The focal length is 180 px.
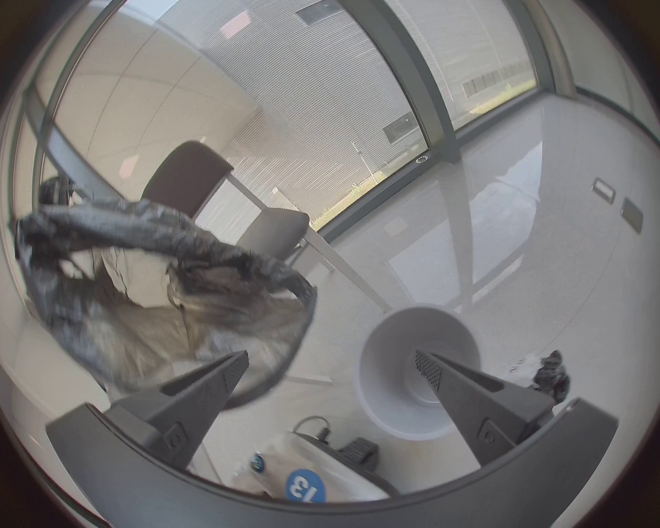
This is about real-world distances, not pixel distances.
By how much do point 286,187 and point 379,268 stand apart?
1.958 ft

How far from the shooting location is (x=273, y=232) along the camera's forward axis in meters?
0.352

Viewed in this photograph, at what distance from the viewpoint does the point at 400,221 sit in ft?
2.499

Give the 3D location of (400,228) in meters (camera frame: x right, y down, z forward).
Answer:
(0.308, -0.157, 0.742)

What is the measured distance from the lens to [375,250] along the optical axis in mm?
768

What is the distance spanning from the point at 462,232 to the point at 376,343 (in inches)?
20.25

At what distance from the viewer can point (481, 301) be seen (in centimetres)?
40.6

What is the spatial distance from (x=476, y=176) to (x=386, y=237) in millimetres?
514

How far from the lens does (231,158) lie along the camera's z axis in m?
0.693

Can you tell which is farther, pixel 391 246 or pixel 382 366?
pixel 391 246

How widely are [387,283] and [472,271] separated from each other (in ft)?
0.965

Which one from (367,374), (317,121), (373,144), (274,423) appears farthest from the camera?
(373,144)

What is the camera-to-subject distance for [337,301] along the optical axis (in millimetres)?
745

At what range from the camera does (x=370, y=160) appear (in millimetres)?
823

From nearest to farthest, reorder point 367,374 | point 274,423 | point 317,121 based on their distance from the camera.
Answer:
point 367,374 → point 274,423 → point 317,121

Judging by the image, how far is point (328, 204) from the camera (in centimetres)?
94.2

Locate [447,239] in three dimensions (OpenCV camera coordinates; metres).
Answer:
(0.427, -0.093, 0.575)

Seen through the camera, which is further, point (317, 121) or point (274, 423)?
point (317, 121)

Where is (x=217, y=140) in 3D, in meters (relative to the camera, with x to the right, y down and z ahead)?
(-0.515, -0.562, 0.622)

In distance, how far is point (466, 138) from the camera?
2.310 feet

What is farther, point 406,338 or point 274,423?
point 274,423

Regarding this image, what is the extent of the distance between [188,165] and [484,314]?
997 mm

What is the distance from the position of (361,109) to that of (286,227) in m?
0.770
